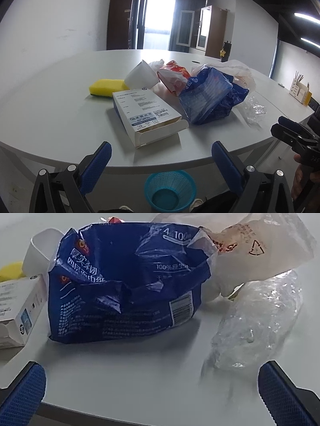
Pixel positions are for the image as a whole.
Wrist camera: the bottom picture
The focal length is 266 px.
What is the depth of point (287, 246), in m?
0.208
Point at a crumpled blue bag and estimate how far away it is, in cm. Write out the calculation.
Position in the image: (128, 277)
Opposite edges: (47, 281), (207, 280)
Apparent size = √((207 − 47)² + (281 − 280)²) = 160 px
Physical size ≈ 12.6 cm
Distance = focal length × physical size ÷ apparent size = 266 × 12.6 ÷ 160 = 20.9 cm
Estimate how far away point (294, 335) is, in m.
0.202
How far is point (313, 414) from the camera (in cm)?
7.0
